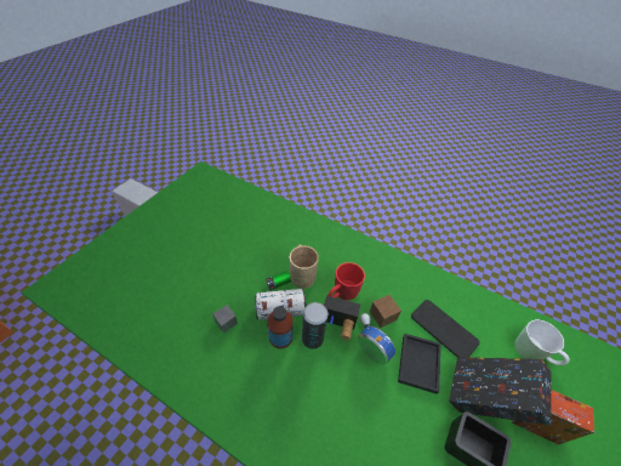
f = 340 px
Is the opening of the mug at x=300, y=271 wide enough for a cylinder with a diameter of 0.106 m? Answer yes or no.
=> no
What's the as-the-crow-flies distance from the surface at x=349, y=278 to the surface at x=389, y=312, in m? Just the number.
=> 0.153
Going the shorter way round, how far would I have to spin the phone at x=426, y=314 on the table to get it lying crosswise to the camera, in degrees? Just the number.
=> 48
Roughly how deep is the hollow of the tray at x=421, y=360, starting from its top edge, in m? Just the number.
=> 0.011
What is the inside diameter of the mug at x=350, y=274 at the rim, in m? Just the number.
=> 0.069
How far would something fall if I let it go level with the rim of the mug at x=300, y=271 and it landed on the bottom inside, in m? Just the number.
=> 0.090
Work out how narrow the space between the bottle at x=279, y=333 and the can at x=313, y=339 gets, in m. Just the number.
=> 0.022
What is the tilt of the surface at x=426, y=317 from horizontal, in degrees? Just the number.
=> 0
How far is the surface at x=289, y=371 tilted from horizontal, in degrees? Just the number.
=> 0
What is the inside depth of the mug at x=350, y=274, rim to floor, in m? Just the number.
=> 0.071
